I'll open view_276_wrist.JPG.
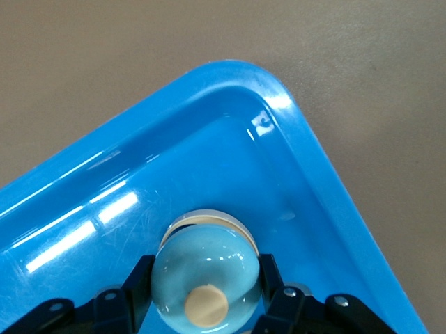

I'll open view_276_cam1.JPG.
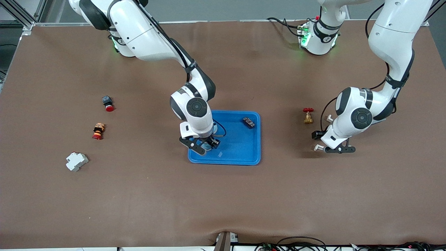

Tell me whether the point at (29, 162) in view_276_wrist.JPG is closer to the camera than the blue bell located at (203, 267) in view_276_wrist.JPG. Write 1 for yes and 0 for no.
0
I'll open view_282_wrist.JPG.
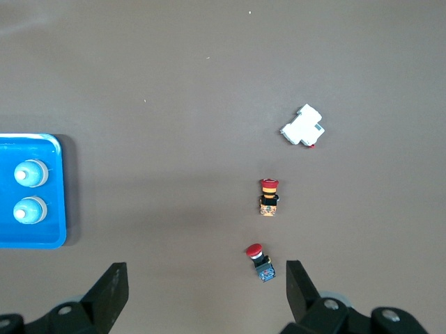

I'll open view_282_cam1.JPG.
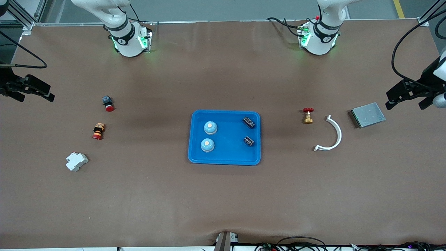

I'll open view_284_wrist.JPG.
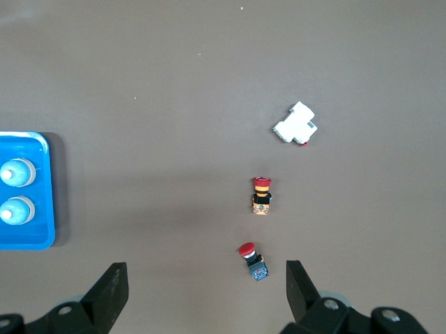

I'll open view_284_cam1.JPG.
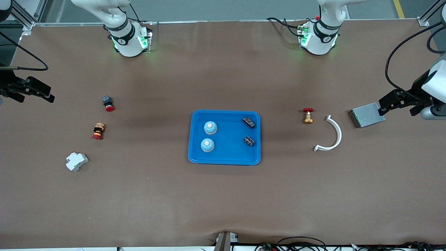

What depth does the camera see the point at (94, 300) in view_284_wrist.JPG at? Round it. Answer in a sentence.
The point at (94, 300) in view_284_wrist.JPG lies at roughly 11 cm from the camera.
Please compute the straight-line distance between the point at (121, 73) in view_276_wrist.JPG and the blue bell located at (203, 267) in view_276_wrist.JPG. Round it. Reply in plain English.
Straight-line distance, the point at (121, 73) in view_276_wrist.JPG to the blue bell located at (203, 267) in view_276_wrist.JPG: 12 cm.
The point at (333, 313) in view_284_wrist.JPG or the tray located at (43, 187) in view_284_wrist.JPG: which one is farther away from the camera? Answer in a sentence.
Comparing how far the point at (333, 313) in view_284_wrist.JPG and the tray located at (43, 187) in view_284_wrist.JPG are from the camera, the farther is the tray located at (43, 187) in view_284_wrist.JPG.
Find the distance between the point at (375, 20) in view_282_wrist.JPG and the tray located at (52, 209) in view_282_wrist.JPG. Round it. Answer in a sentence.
Taking depth into account, the point at (375, 20) in view_282_wrist.JPG and the tray located at (52, 209) in view_282_wrist.JPG are 83 cm apart.
